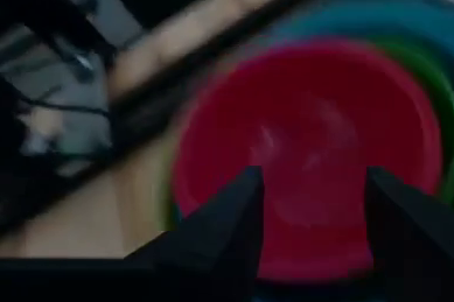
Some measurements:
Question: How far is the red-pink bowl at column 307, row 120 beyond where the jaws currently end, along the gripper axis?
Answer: Close to 9.3 centimetres.

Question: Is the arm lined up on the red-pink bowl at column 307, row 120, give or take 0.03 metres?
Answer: Yes

